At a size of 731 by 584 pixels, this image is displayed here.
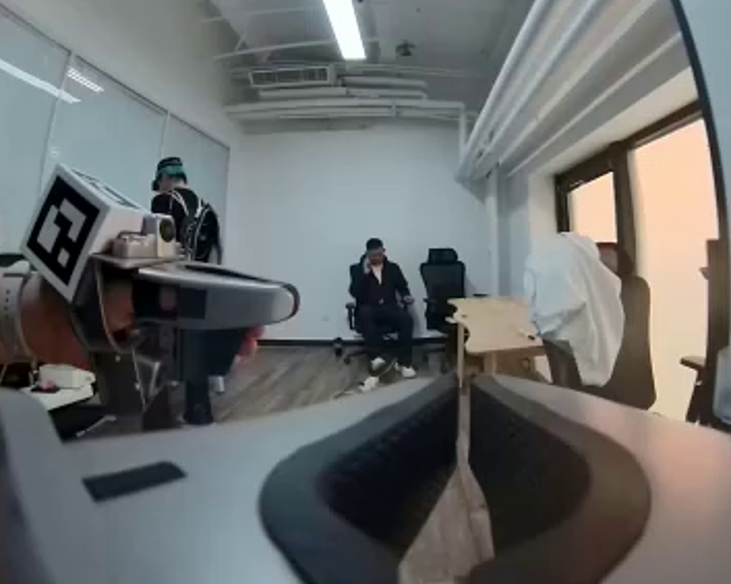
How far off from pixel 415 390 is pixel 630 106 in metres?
1.632

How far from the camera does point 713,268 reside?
0.290 metres

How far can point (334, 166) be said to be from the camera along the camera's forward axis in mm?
3706

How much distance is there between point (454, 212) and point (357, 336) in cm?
185.8

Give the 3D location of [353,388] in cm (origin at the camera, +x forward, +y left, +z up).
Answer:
(271.9, 12.1, -80.3)

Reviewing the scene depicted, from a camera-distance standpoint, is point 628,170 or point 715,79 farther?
point 628,170

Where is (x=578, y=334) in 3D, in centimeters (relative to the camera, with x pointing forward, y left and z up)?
(90.6, -70.3, -17.6)

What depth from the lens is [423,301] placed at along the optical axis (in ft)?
11.151

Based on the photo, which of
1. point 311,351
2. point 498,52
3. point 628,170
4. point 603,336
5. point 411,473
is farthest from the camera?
point 311,351

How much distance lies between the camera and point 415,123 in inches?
136.45

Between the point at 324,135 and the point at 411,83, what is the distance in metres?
1.269

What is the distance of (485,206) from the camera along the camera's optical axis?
11.061 feet

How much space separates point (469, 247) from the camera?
3456 mm

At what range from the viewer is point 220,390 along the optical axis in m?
2.745

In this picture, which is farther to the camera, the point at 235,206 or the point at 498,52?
the point at 235,206

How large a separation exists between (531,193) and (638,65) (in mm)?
1644

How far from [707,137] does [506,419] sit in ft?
1.859

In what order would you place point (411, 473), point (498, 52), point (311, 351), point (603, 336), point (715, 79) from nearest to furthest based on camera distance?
1. point (411, 473)
2. point (715, 79)
3. point (603, 336)
4. point (498, 52)
5. point (311, 351)

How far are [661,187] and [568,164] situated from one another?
93.9 centimetres

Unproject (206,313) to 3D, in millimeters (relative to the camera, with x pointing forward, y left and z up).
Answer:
(205, 101, -16)

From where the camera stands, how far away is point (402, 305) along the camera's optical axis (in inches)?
122.80

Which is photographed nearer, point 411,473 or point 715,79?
point 411,473

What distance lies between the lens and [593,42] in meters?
0.761
